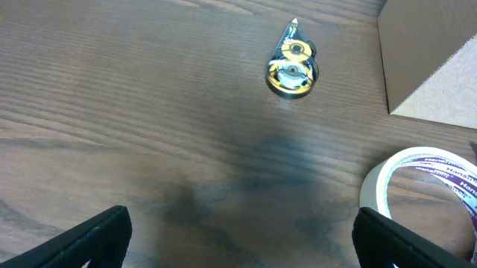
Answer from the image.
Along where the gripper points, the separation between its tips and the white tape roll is 7.8 centimeters.
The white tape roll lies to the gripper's right.
